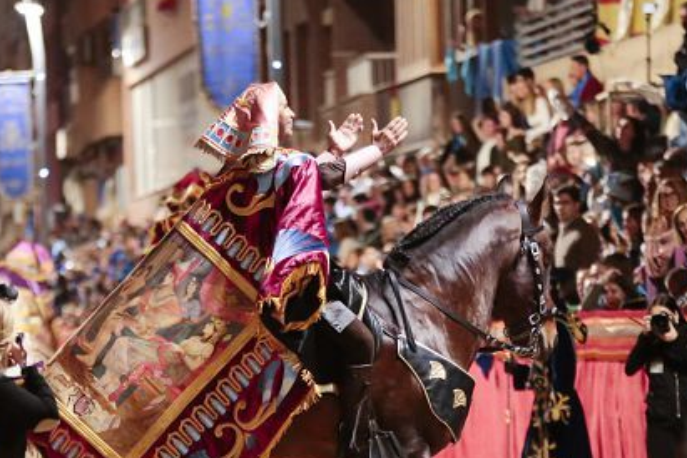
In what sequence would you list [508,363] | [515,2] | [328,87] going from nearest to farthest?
[508,363], [515,2], [328,87]

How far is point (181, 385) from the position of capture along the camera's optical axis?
12603 millimetres

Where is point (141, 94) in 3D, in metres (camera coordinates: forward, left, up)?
(65.86, 5.36, 3.57)

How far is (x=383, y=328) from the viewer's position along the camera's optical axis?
13061 mm

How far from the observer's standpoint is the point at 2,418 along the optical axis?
8848 mm

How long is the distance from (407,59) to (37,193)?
14307 mm

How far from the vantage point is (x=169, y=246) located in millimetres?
12813

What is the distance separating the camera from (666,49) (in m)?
27.6

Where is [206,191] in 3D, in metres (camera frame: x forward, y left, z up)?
(12.75, 0.70, 0.19)

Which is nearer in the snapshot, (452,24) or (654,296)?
(654,296)

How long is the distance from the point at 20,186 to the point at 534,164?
91.0 ft

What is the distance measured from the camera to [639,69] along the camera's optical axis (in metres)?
28.5

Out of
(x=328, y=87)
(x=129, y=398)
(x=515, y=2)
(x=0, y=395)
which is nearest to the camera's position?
(x=0, y=395)

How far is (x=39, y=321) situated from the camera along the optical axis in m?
24.7

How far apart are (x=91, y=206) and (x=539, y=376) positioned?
57102mm

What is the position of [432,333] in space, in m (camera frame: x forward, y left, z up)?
(13.42, -0.48, -0.56)

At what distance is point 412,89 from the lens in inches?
1562

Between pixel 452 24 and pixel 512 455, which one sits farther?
pixel 452 24

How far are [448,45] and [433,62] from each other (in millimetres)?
707

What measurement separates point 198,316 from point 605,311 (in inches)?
310

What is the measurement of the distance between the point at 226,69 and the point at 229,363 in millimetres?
14664

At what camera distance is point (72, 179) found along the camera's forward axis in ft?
260

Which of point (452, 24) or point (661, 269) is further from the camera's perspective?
point (452, 24)
